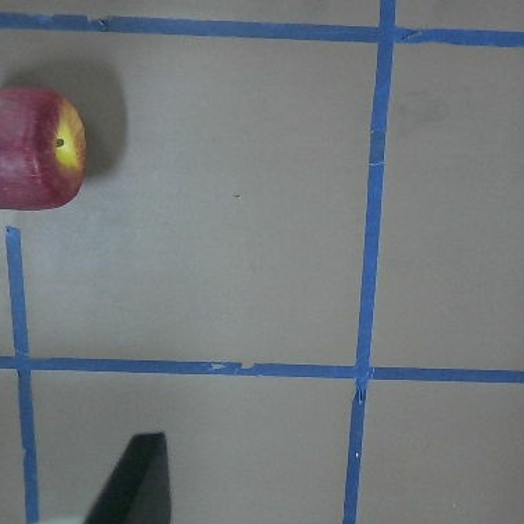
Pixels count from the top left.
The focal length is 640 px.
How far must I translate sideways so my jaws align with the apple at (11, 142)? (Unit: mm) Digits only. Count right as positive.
-179
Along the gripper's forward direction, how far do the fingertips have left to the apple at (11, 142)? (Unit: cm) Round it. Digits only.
21
